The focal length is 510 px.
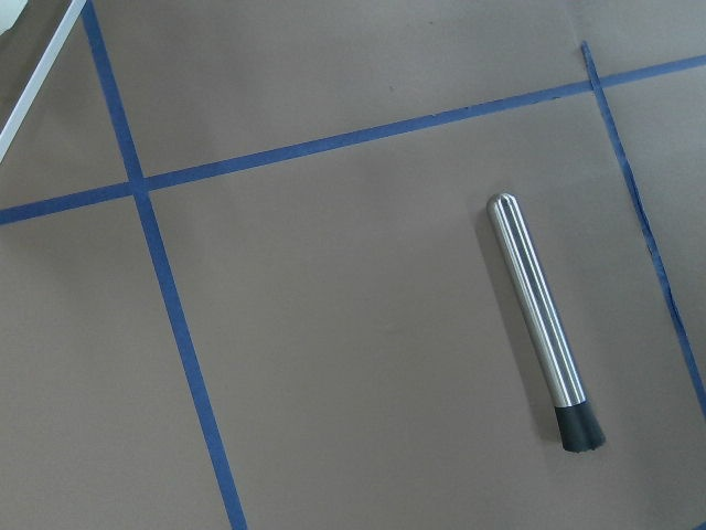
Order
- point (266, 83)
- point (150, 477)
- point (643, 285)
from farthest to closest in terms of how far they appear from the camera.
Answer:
point (643, 285)
point (266, 83)
point (150, 477)

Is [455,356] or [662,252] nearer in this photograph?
[455,356]

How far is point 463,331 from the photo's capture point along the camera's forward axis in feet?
1.327

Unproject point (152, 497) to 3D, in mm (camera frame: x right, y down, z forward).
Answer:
(-131, 150, 335)

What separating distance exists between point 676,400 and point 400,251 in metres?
0.281

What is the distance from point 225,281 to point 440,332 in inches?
6.60

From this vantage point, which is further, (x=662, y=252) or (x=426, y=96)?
(x=662, y=252)

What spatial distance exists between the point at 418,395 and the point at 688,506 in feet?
0.872

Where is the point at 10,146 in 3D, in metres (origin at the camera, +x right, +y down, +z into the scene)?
(-0.228, -0.081, 0.340)

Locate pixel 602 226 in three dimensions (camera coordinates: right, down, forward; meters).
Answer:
(0.218, -0.036, 0.448)

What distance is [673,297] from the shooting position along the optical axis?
458 millimetres

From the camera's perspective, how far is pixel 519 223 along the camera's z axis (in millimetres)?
409

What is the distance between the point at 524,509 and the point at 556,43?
0.397 meters

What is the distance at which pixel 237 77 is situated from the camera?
15.12 inches

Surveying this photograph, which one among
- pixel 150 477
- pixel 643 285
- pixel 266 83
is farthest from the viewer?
pixel 643 285

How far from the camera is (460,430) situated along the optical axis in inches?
15.50

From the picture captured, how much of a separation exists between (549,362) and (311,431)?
0.191 metres

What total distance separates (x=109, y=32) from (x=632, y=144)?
444mm

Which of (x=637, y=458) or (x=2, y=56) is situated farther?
(x=637, y=458)

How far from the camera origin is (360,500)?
36.9 cm

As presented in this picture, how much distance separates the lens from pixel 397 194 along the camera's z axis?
40.4 cm

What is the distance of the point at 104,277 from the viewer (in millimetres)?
344

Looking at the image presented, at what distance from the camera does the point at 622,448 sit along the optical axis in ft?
1.401
